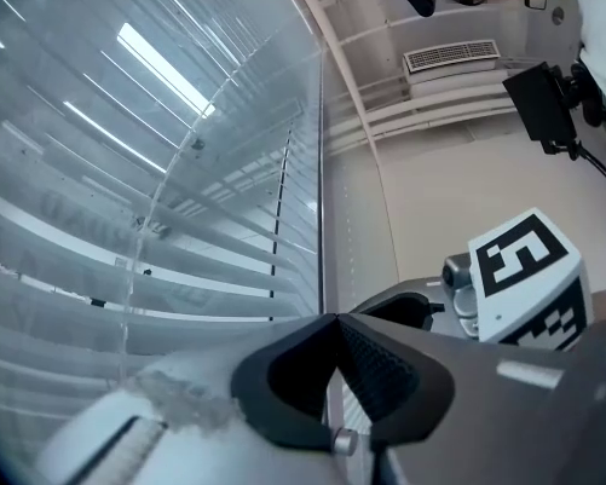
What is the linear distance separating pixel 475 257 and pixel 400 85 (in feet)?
6.805

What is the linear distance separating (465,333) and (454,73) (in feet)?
6.566

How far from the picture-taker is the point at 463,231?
3.563 ft

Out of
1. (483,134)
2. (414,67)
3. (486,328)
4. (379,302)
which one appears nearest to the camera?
(486,328)

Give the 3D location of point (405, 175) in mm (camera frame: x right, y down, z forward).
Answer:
(934, -599, 1431)

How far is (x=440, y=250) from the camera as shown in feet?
3.728

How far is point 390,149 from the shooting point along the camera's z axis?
1.588 m

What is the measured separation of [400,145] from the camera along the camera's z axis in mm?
1549

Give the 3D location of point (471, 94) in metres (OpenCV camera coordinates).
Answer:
(1.430, -1.255, 0.866)

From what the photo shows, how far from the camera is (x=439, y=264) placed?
1.118 m

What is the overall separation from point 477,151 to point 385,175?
992mm

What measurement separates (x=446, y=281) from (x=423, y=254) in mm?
1327

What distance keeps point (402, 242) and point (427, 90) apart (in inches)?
53.16

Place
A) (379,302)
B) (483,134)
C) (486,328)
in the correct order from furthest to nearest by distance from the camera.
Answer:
(483,134), (379,302), (486,328)

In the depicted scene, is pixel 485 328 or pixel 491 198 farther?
pixel 491 198

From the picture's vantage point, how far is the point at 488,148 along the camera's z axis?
108.9cm

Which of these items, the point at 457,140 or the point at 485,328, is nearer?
the point at 485,328

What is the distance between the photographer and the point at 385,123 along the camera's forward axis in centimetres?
127.4

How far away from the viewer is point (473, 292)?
0.306 feet

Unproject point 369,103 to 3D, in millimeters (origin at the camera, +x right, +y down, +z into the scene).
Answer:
(638, -1395, 1437)

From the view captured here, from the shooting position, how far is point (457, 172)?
1.207 m

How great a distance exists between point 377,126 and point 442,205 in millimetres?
882
